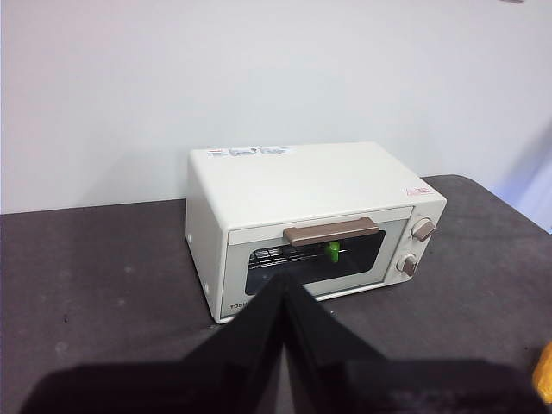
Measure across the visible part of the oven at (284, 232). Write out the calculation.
Real size ≈ 41.4 cm
Edges: (185, 237), (435, 226)
Size in the image = √((435 - 185)² + (237 - 226)²) = 250 px
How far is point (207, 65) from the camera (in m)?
0.736
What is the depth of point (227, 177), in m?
0.568
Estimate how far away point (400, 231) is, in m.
0.617
